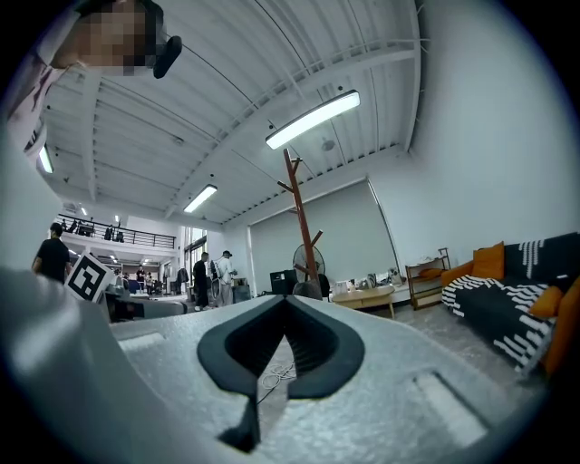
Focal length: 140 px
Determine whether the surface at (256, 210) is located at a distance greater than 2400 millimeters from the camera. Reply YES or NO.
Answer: YES.
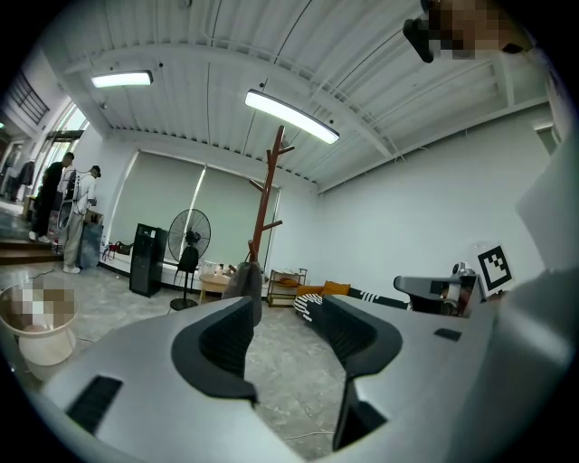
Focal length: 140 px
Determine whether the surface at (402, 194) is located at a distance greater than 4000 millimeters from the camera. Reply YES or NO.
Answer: NO.
